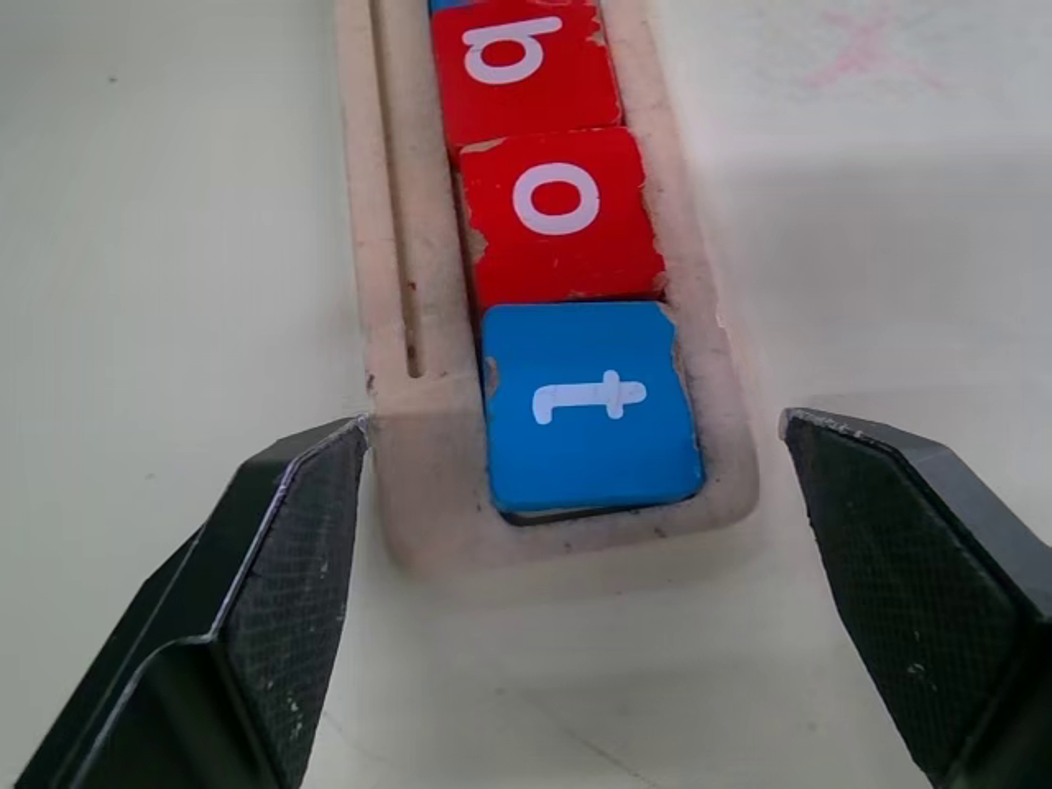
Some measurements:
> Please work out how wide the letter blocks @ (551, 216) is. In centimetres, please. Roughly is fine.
about 3 centimetres
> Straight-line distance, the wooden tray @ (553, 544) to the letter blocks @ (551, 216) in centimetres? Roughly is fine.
about 5 centimetres
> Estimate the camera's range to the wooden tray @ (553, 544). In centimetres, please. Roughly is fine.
about 10 centimetres
